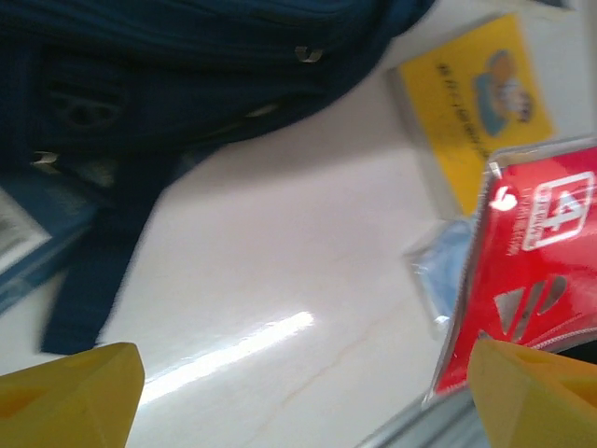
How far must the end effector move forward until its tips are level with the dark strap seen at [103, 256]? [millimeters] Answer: 84 millimeters
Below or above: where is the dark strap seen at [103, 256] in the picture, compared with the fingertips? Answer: Above
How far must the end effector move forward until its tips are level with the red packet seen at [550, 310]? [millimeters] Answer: 20 millimeters
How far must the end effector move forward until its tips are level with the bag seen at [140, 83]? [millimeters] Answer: 101 millimeters
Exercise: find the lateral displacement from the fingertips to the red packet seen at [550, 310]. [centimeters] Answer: 7.5 centimeters right
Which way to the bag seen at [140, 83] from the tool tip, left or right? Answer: Left
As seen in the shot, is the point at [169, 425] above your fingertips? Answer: No
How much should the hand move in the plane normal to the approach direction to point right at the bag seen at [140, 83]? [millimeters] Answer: 72 millimeters left, then 58 millimeters up
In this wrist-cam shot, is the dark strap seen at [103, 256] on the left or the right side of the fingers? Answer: Left
